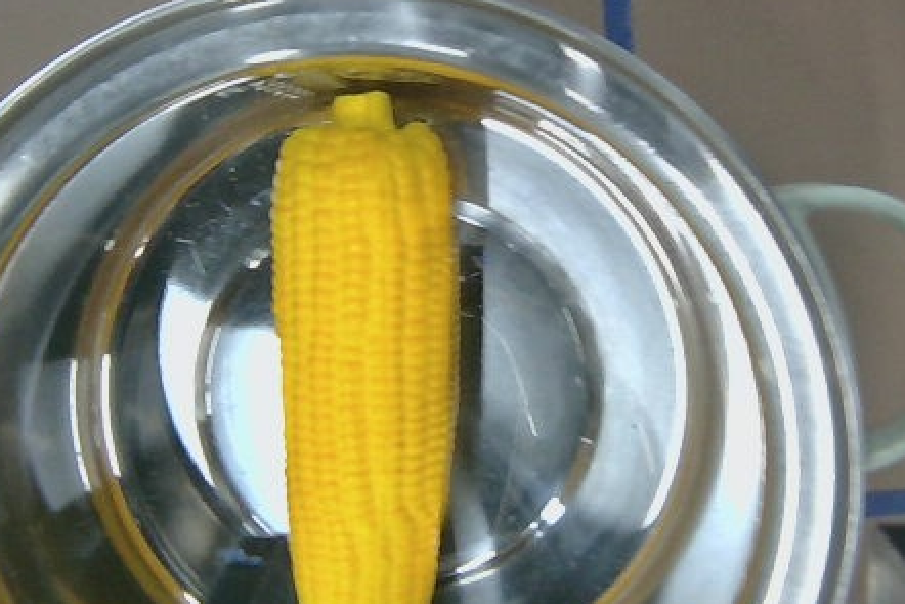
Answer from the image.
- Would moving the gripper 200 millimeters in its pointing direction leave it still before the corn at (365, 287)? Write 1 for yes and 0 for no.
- 0
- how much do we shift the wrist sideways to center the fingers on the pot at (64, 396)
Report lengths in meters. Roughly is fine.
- To be in line with the pot at (64, 396), the fingertips should slide 0.14 meters to the left.
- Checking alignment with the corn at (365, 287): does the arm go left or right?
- Relative to the gripper, the corn at (365, 287) is on the left.
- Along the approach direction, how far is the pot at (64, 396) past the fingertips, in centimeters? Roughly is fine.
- Only counting the approach direction, the pot at (64, 396) is forward of the fingertip plane by 12 centimeters.
